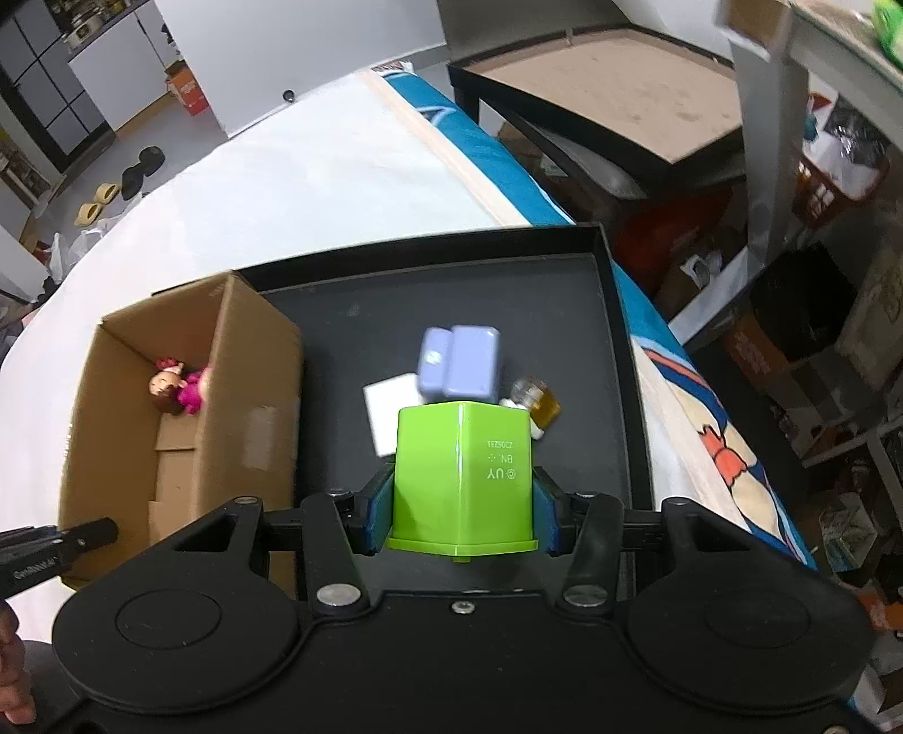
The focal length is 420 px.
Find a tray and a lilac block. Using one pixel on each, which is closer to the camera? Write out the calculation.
Tray: at (362, 306), depth ≈ 28.6 cm
Lilac block: at (472, 378), depth ≈ 21.4 cm
Compare the depths: 21.4 < 28.6
Closer: lilac block
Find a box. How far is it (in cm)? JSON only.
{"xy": [148, 470], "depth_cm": 24.1}
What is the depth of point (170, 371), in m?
0.25
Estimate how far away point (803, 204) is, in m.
0.28
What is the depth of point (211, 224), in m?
0.36
